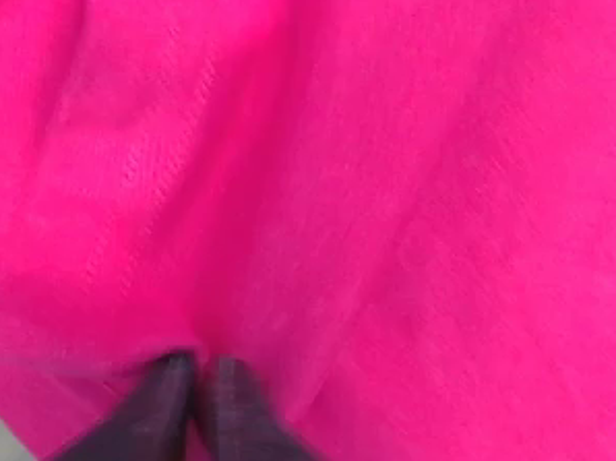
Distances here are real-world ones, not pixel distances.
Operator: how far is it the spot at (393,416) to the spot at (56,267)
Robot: 0.08 m
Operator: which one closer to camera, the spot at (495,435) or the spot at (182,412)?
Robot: The spot at (182,412)
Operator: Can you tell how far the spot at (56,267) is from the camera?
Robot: 0.15 m
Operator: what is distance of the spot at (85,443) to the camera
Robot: 0.10 m
